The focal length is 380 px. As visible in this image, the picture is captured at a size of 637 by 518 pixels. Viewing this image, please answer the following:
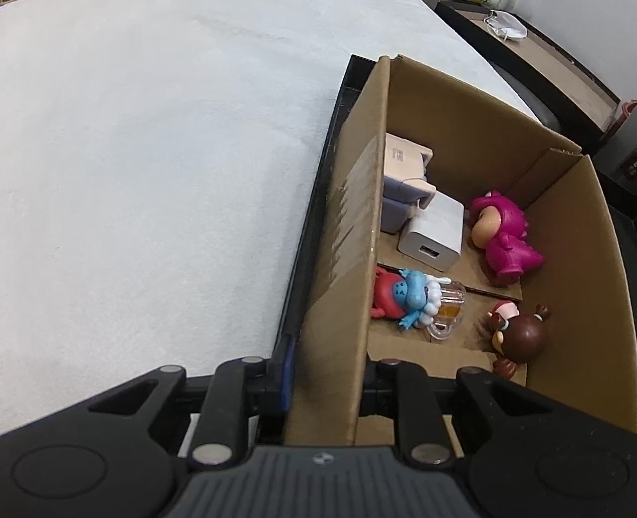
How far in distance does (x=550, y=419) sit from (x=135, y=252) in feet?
0.67

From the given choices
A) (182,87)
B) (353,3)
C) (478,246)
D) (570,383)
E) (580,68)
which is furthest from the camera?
(580,68)

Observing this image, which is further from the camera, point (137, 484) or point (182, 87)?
point (182, 87)

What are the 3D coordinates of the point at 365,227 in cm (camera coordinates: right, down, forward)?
(1.5, -1.0, 12.4)

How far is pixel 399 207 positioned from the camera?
207 millimetres

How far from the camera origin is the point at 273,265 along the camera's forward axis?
8.35 inches

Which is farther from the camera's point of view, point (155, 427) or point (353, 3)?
point (353, 3)

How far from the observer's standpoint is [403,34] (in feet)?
1.29

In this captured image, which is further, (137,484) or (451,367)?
(451,367)

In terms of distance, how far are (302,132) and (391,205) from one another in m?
0.10

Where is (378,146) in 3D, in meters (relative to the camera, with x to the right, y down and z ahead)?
(0.023, -0.042, 0.136)

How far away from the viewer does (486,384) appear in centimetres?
8.3

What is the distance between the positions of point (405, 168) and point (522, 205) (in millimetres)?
106

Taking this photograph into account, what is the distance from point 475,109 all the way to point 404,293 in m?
0.11

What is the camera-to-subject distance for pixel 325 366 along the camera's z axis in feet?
0.39

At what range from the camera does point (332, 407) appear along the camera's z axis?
103mm

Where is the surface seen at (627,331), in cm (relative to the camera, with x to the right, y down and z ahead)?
(15.2, 3.6, 13.6)

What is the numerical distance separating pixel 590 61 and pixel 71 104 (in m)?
0.98

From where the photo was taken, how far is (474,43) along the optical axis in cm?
47.9

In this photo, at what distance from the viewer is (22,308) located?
0.525ft

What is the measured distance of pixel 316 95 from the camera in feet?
0.96

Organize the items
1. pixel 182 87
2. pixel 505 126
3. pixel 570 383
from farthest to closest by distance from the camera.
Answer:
pixel 182 87 > pixel 505 126 > pixel 570 383

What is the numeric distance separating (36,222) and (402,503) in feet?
0.79
